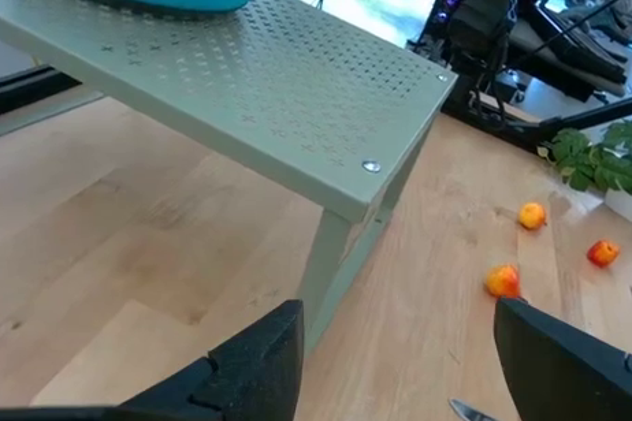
(1) If you faced the camera, which of your ears, left or right, would be farther from the small orange fruit at [504, 279]?
Solution: right
(2) If the camera panned right, would the small orange fruit at [504, 279]'s distance from the centre of the view grow?
Solution: no
